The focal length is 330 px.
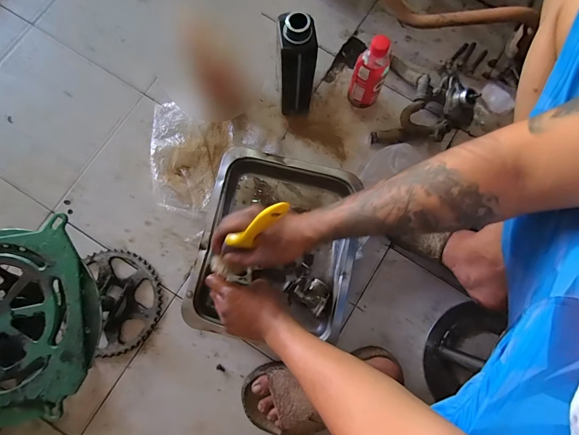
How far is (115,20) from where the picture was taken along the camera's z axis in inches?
29.27

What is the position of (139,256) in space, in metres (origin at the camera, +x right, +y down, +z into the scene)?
(-0.291, 0.075, 0.637)

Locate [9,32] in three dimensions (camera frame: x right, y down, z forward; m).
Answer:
(-0.624, -0.412, 0.731)

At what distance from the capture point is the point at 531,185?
0.283m

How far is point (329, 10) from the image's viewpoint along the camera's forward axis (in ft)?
2.422

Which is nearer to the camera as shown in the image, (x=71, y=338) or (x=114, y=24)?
(x=71, y=338)

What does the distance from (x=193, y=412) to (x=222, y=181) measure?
418 mm

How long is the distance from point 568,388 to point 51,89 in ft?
3.122

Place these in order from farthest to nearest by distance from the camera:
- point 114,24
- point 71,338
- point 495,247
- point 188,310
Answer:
point 114,24 → point 188,310 → point 495,247 → point 71,338

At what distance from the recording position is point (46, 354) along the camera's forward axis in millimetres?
364

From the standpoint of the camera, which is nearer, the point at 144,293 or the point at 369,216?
the point at 369,216

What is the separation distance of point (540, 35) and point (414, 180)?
0.704 feet

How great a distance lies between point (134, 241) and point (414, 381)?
0.591m

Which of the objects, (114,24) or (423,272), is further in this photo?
(114,24)

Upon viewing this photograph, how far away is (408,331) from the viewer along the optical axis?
62.2 centimetres

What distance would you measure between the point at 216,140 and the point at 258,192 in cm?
13.8

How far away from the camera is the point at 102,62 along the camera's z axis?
723 millimetres

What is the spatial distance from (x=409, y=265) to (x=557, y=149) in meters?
0.412

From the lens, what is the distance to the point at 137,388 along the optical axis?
1.942 ft

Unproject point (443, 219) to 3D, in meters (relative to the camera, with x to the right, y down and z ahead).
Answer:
(0.161, 0.003, 0.344)

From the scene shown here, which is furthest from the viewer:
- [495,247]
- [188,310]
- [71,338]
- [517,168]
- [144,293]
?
[144,293]

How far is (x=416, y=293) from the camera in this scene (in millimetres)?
633

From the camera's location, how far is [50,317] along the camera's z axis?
37.2 cm
